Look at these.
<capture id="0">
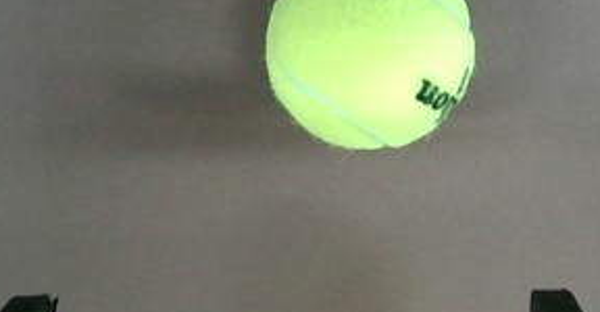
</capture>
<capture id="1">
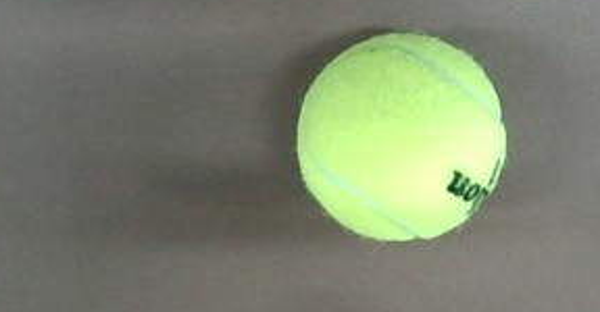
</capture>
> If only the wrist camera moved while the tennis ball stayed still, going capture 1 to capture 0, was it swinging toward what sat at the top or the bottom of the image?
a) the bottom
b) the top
a)
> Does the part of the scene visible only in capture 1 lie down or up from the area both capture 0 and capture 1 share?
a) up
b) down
a)
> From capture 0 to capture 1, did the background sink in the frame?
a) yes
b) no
a)
